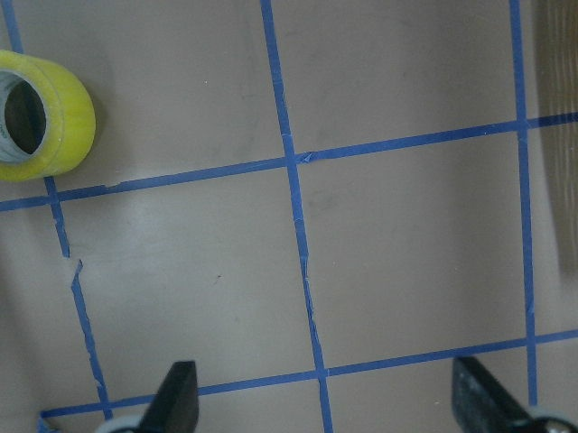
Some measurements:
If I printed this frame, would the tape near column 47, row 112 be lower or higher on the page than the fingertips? The tape near column 47, row 112 is higher in the frame.
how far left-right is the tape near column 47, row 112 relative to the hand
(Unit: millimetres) About 226 mm left, I think.
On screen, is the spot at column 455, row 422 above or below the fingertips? The spot at column 455, row 422 appears below the fingertips in the picture.
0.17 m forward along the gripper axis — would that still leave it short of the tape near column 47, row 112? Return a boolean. true
